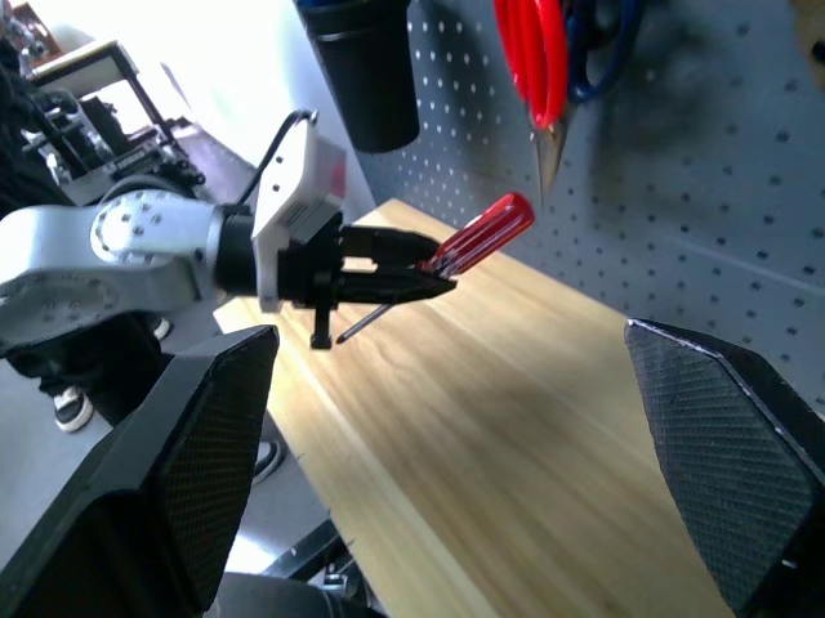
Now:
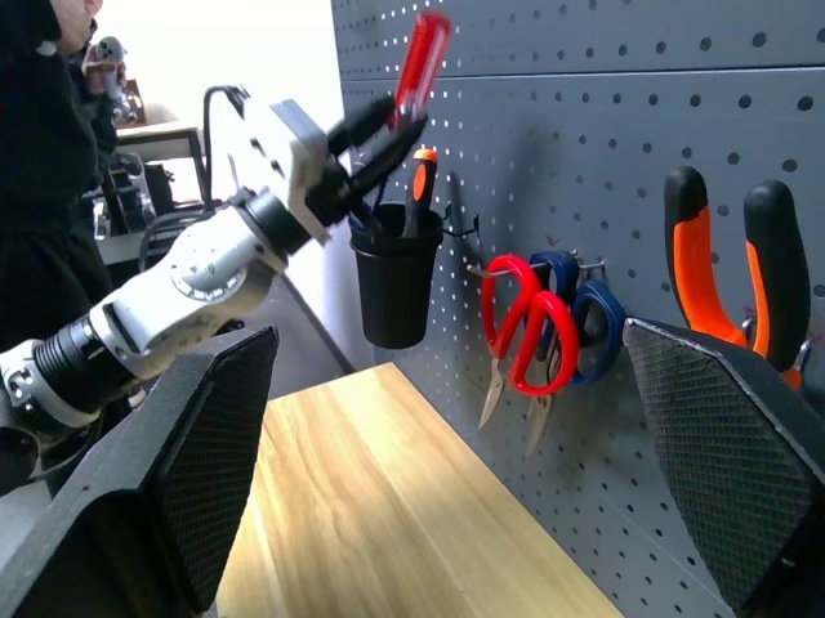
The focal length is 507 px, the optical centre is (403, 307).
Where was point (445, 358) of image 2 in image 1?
[448, 162]
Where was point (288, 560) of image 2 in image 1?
[345, 394]
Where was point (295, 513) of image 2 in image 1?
[340, 354]
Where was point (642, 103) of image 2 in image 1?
out of view
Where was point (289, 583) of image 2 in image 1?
[353, 413]
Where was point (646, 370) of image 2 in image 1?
on the gripper
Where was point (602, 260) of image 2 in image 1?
out of view
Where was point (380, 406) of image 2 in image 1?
hidden
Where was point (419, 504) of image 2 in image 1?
[459, 312]
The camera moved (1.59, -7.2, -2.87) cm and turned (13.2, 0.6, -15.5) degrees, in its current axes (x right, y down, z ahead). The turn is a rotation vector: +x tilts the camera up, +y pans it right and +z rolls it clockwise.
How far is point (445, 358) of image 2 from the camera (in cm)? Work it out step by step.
In image 1: (448, 162)
Lens distortion: small
Without the rotation = (448, 162) rotated by (-13.2, -0.6, 15.5) degrees = (462, 297)
Parallax in y = 297 - 358 = -61 px
Pixels from centre = 297 - 307 = -10 px
Depth = (focal length × move down - pixels from centre × move ahead) / parallax = (507 × (-7.2) - (-10) × (-2.87)) / (-61) = (-3650.4 - 28.7) / (-61) = -3679.1 / (-61) = 60.3 cm
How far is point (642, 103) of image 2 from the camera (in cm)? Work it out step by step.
In image 1: out of view, so can't triangulate
Estimated depth ≈ 26.7 cm
